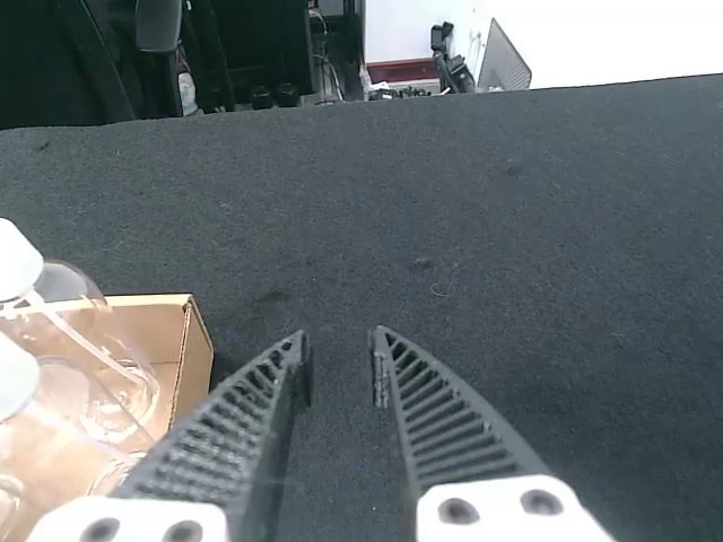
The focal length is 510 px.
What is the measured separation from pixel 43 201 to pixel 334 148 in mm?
187

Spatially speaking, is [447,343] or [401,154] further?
[401,154]

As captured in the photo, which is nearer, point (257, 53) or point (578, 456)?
point (578, 456)

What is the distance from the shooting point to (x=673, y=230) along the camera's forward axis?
294 millimetres

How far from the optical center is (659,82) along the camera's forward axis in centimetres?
37.7

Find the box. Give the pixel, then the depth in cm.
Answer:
(147, 328), 22.3 cm

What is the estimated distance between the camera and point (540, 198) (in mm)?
312

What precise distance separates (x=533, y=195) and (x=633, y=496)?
17.2 cm

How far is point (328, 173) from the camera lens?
331mm

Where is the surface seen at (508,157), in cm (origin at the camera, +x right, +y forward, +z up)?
(10.1, 33.5, 7.1)

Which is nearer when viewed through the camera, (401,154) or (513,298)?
(513,298)

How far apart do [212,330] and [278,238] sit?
6.7 cm

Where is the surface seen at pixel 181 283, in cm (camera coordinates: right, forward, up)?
(-9.5, 28.0, -1.0)

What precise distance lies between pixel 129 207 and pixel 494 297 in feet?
0.737

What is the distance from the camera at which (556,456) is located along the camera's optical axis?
8.73 inches

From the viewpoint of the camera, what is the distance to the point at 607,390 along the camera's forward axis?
0.239 metres

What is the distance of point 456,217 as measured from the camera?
0.999 ft

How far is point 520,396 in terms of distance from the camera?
238mm
